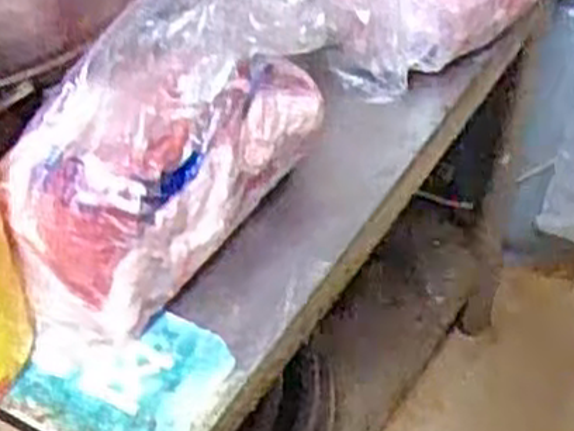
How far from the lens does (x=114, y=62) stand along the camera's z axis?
562mm

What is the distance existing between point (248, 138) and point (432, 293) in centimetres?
87.7

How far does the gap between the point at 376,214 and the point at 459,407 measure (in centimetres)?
90.0

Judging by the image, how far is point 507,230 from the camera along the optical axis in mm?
1379

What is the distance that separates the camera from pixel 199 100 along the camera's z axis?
557mm

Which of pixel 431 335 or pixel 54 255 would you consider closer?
pixel 54 255

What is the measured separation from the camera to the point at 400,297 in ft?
4.663

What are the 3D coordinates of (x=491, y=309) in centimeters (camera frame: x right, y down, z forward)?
(28.5, 13.1, 147.6)

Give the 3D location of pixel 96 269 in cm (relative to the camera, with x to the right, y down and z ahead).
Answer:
(-9.4, 2.7, 54.0)

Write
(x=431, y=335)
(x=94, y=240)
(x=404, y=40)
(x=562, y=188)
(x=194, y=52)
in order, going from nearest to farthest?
(x=94, y=240)
(x=194, y=52)
(x=404, y=40)
(x=562, y=188)
(x=431, y=335)

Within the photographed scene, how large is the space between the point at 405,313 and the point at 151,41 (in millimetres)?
911

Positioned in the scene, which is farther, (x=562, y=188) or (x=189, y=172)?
(x=562, y=188)

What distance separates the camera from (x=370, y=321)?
1.418 metres

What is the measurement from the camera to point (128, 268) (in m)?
0.554

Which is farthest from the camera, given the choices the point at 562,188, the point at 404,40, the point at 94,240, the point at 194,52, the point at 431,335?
the point at 431,335

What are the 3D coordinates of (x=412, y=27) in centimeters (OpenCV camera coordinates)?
(8.3, -12.4, 70.4)

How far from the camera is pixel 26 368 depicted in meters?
0.589

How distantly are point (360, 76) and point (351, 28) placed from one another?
5.5 cm

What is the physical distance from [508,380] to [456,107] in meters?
0.871

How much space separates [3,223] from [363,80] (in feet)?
0.930

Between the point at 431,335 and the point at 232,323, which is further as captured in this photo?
the point at 431,335

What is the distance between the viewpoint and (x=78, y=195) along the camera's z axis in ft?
1.731

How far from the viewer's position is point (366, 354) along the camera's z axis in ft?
4.700
